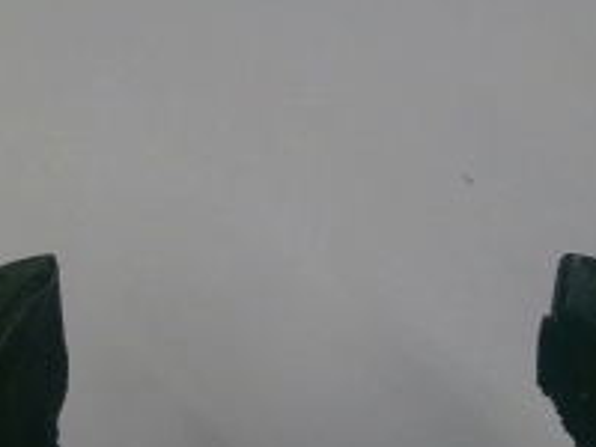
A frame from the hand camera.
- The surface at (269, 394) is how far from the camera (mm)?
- 150 mm
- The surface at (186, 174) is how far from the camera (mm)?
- 193 mm
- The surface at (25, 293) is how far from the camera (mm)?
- 78 mm
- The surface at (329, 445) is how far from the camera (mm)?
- 145 mm
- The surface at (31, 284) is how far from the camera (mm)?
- 80 mm
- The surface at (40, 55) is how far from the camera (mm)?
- 217 mm
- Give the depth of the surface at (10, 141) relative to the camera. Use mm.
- 187 mm
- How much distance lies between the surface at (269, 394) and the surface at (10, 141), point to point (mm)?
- 108 mm
